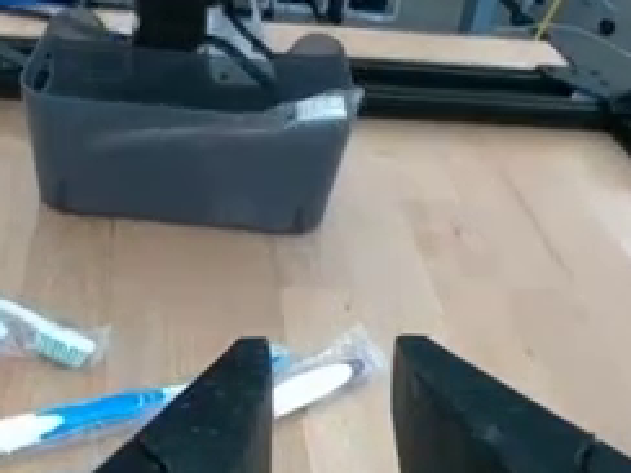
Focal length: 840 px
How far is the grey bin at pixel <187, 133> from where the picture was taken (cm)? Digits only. 47
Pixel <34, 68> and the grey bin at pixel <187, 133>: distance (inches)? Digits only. 4
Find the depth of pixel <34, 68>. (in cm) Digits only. 49
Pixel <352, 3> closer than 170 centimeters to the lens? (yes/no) no
